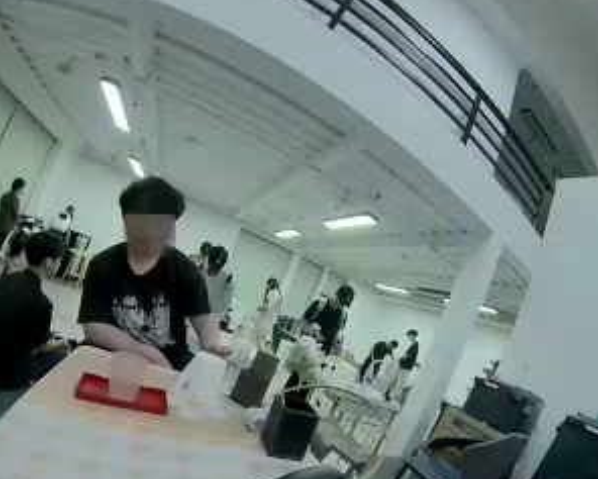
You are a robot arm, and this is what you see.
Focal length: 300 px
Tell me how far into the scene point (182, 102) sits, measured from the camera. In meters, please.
That's 3.393 meters.
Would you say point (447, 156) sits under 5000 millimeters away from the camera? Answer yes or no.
yes
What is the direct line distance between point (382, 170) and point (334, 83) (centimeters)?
About 135.5 centimeters, straight-line.
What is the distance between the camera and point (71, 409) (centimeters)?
That's 41.7 centimeters.
